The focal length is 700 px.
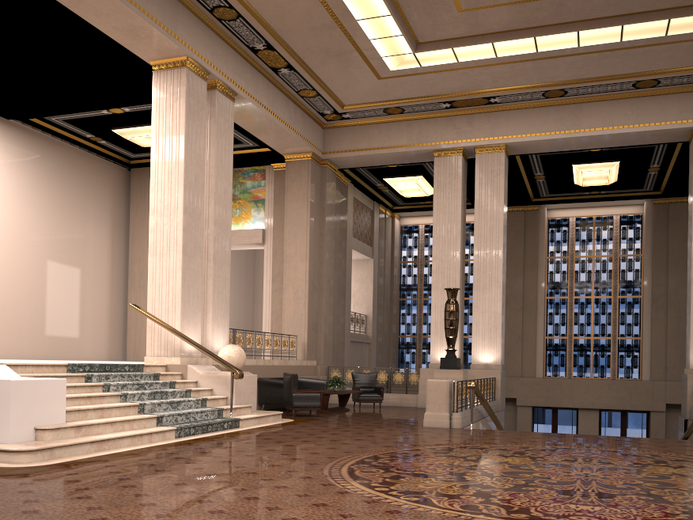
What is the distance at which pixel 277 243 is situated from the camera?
18.9 meters

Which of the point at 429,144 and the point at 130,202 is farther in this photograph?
the point at 130,202

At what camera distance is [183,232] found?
488 inches

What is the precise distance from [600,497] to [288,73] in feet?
39.7

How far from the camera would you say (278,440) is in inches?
359

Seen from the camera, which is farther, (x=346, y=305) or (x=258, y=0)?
(x=346, y=305)

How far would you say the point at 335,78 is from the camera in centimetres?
1607

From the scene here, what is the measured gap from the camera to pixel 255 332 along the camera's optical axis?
1518 centimetres

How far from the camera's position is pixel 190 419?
32.7 feet

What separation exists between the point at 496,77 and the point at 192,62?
665 centimetres

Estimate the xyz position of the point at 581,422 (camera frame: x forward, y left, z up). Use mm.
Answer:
(21771, -7502, -5139)

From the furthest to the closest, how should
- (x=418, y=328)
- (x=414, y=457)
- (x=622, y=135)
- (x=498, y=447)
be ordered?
(x=418, y=328), (x=622, y=135), (x=498, y=447), (x=414, y=457)

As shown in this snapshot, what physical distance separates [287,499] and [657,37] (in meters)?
12.3

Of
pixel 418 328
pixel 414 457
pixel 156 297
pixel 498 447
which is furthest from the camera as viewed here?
pixel 418 328

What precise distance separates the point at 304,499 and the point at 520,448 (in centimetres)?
454

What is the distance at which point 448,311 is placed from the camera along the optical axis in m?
15.7

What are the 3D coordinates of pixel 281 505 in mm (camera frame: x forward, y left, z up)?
(4954, 482, -1801)

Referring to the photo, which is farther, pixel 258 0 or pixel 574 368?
pixel 574 368

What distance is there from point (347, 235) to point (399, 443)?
12.0 meters

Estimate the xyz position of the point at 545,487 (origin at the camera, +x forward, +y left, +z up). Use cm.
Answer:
(598, -177, -201)

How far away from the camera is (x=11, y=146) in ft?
53.1

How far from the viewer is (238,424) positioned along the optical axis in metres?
10.7

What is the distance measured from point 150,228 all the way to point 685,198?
16773 mm
